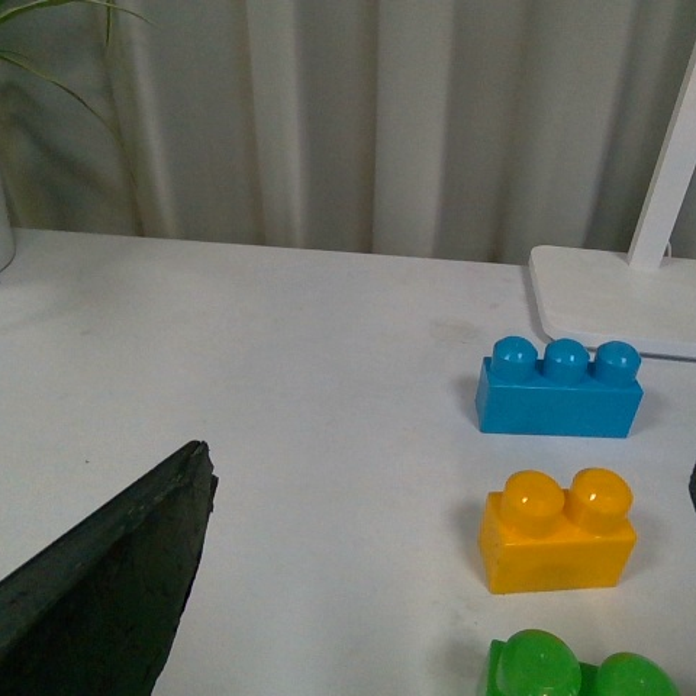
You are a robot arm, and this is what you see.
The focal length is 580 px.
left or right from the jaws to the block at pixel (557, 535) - right
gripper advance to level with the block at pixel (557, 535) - 104 millimetres
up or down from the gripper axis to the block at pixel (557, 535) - down
